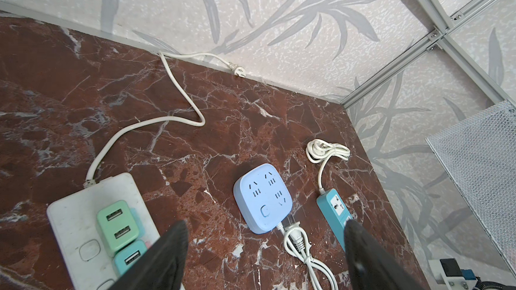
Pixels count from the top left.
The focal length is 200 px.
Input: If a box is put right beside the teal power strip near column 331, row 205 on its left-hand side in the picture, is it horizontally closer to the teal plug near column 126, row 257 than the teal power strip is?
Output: Yes
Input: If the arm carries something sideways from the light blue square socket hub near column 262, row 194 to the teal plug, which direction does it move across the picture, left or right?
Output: Left
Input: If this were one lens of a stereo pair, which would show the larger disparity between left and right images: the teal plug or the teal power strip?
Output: The teal plug
